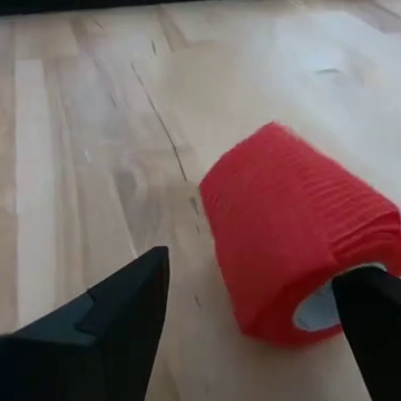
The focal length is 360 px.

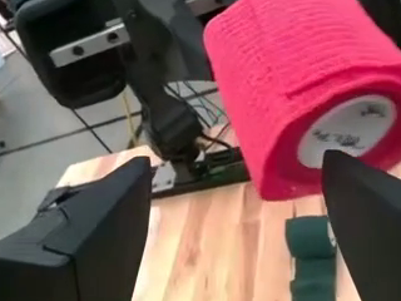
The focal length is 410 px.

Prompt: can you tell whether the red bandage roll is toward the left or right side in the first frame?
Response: right

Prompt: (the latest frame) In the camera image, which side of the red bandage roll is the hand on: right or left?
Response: left

